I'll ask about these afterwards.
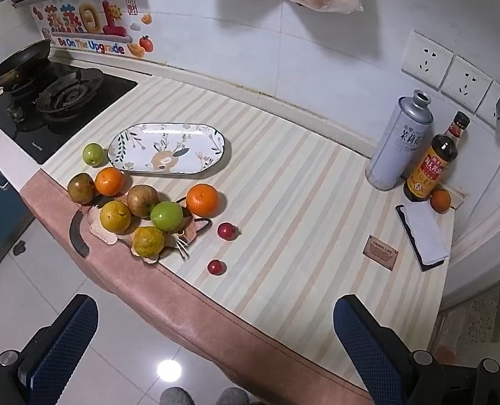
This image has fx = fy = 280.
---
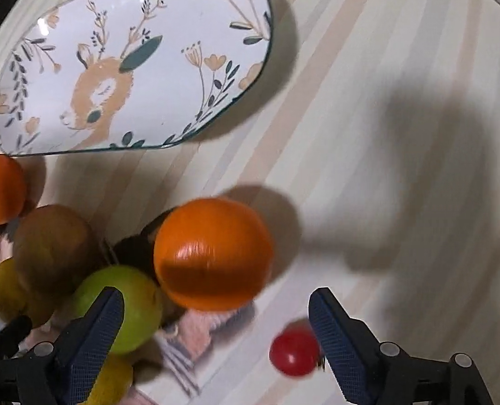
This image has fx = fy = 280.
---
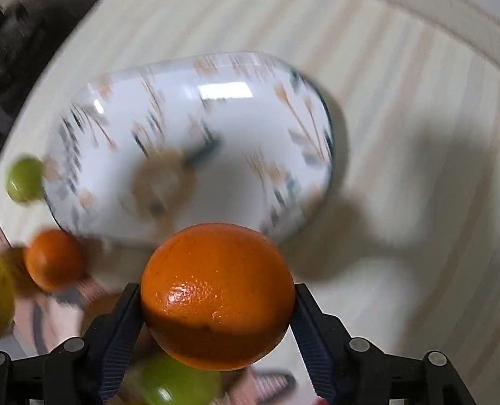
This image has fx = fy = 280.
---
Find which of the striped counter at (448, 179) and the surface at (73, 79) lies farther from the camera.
the surface at (73, 79)
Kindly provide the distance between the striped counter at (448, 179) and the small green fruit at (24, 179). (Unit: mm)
approximately 395 mm
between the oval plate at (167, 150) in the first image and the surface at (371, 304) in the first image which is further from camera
the oval plate at (167, 150) in the first image
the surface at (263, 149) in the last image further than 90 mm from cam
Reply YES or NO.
YES
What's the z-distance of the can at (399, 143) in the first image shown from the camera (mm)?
approximately 491 mm
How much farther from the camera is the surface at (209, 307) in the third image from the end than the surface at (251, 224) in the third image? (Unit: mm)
251 mm
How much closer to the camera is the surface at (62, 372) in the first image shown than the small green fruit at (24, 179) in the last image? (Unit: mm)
161 mm
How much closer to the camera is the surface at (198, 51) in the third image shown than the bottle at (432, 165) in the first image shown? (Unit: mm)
250 mm
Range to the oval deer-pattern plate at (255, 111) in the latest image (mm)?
approximately 217 mm
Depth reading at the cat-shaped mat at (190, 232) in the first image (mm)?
approximately 527 mm
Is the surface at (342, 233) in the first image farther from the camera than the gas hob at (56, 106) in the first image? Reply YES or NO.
NO
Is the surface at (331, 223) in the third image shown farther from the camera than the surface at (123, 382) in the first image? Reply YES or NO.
NO
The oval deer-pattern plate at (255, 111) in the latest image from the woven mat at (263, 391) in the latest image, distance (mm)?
approximately 220 mm
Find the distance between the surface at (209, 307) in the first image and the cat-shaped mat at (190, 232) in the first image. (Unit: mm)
approximately 150 mm
